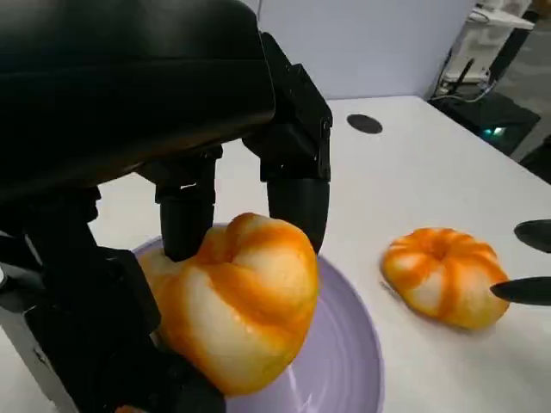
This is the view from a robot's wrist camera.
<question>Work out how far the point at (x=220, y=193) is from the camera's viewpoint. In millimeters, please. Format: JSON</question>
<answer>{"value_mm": 359}</answer>
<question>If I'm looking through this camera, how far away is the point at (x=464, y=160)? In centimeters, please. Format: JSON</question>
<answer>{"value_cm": 50.2}</answer>
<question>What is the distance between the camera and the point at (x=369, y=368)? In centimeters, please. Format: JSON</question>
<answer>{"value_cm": 23.1}</answer>
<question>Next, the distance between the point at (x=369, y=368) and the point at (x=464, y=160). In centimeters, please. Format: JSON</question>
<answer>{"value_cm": 39.1}</answer>
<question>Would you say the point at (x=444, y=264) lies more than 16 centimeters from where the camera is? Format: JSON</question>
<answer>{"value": true}</answer>
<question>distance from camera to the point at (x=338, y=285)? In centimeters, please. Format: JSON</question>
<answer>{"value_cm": 27.2}</answer>
